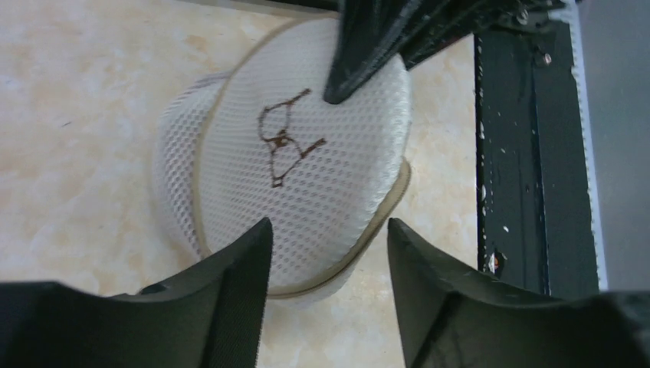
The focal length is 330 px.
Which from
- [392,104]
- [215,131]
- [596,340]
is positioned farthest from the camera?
[215,131]

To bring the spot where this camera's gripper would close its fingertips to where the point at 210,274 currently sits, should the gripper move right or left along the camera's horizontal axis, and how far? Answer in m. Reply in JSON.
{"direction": "left", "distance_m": 0.031}

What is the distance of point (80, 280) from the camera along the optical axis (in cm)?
24.1

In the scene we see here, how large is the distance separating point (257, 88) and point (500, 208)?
24.8 cm

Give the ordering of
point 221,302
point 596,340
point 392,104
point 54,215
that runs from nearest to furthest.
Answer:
point 596,340 → point 221,302 → point 392,104 → point 54,215

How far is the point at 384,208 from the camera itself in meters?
0.140

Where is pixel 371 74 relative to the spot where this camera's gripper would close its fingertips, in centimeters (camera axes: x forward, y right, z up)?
(0.5, 1.9, 7.0)

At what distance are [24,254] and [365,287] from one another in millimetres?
257

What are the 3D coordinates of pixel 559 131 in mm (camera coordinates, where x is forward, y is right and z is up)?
(343, 240, 55)

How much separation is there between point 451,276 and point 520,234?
0.272 m

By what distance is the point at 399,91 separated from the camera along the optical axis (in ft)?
0.477

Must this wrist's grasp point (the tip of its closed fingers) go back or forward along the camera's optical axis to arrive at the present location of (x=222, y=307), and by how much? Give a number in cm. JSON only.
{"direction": "back", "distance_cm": 6.8}

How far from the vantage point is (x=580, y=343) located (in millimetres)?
39

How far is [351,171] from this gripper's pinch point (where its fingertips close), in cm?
2.7

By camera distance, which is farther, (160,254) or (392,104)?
(160,254)

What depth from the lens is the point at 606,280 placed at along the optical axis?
31.2cm

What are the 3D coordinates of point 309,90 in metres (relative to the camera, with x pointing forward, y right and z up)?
(0.180, -0.011, 0.051)

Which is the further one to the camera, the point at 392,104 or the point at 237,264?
the point at 392,104

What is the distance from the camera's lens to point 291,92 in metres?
0.188

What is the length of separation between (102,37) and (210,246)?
222 millimetres

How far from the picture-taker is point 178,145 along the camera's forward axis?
9.41 inches

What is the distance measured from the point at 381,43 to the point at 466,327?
0.402 feet

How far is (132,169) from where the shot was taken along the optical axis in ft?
0.868

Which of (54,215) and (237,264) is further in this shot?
(54,215)

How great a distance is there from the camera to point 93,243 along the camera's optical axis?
0.248m

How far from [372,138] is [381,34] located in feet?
0.153

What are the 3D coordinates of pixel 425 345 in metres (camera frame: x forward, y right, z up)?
(0.090, 0.026, -0.044)
